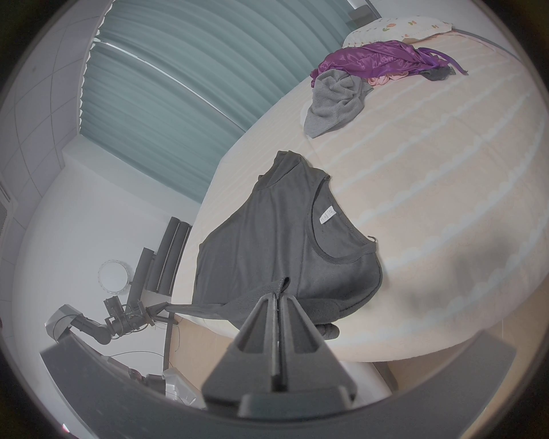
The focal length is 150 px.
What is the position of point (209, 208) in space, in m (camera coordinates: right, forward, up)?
(-0.390, 0.856, 0.067)

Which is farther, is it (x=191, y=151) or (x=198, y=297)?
(x=191, y=151)

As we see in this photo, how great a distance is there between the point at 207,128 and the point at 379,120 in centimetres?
179.5

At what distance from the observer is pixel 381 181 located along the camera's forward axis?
0.20 m

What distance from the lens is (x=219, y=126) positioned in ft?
4.77

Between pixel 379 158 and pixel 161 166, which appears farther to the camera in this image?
pixel 161 166

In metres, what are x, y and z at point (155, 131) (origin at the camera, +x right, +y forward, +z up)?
(-1.550, 1.427, 1.144)

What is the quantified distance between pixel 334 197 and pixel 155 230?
260.8 centimetres

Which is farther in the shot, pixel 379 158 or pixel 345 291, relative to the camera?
pixel 379 158

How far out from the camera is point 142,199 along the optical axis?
1.84 meters

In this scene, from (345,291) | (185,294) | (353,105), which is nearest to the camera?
(345,291)

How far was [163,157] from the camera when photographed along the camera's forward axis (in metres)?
1.77

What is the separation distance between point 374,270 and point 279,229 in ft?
0.65

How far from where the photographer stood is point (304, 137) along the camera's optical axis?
0.42 metres

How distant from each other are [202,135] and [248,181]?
1497 millimetres

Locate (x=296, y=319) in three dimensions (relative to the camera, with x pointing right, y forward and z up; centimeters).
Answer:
(1.1, 6.3, -4.9)

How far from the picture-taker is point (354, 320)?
0.14m

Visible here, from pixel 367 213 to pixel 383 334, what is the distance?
163mm

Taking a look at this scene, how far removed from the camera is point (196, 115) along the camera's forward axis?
1.33 metres

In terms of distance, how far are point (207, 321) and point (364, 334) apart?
0.42 m

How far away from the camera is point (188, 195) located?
2.46 meters

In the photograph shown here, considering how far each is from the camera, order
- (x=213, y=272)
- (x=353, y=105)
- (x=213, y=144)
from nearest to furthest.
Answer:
(x=353, y=105), (x=213, y=272), (x=213, y=144)

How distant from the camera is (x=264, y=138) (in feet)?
2.38
